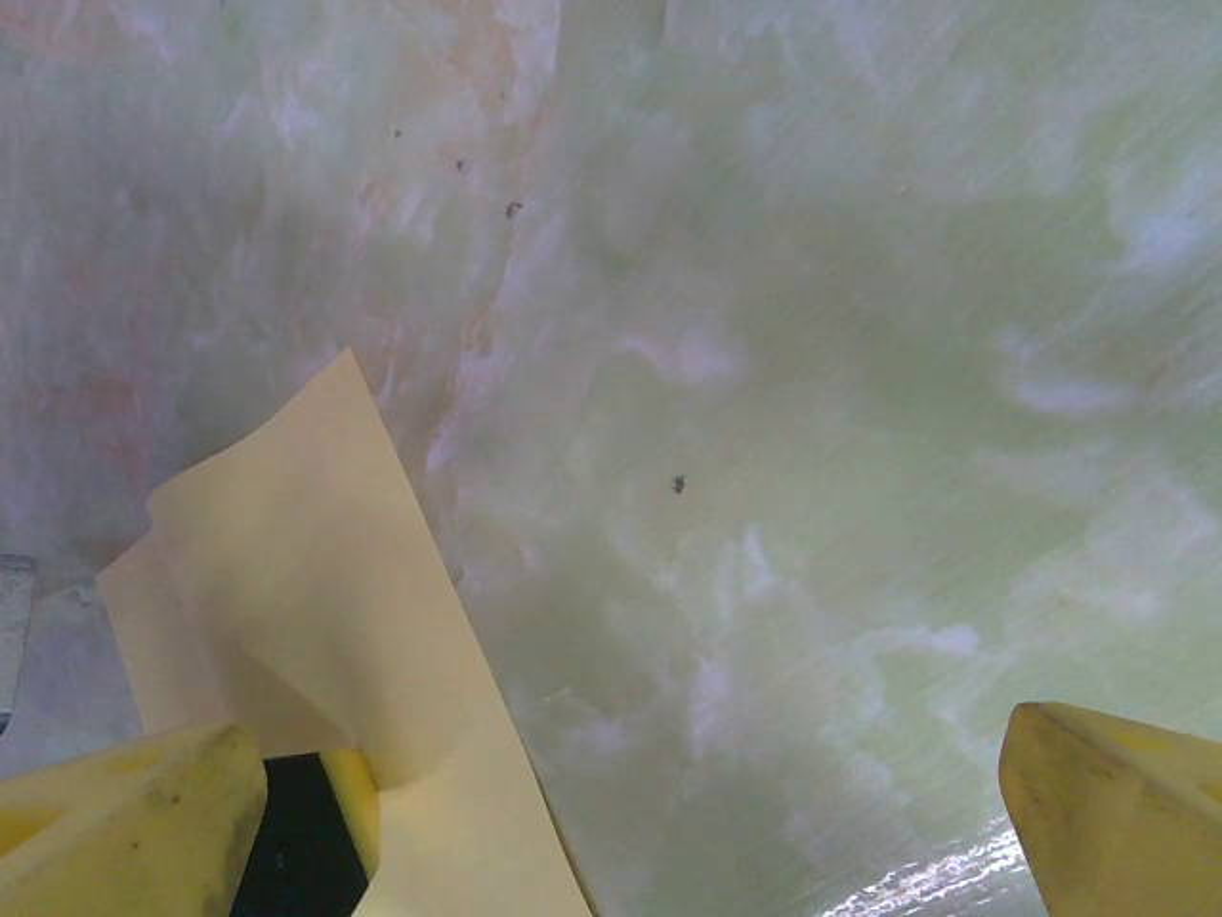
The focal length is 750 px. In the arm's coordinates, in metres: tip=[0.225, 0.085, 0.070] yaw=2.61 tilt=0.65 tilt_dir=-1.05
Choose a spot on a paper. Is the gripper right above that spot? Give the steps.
Paper: at (281, 602)
Spot straight below the gripper: (802, 611)
Gap right in the image: about -0.168 m
Gap up in the image: about -0.024 m
Image right, in the arm's axes = (cos(yaw), sin(yaw)) = (cos(2.61), sin(2.61)) = (-0.862, 0.507)
Image up, in the arm's axes = (-sin(yaw), cos(yaw)) = (-0.507, -0.862)
Move = gap right * image right + gap up * image up = -0.168 * (-0.862, 0.507) + (-0.024) * (-0.507, -0.862) = (0.157, -0.064) m
Goal = tip + move = (0.225, 0.085) + (0.157, -0.064) = (0.382, 0.021) m
Distance to move = sqrt(0.157^2 + (-0.064)^2) = 0.170 m
Lined up (within 0.02 m)? 0.170 >= 0.02, so no
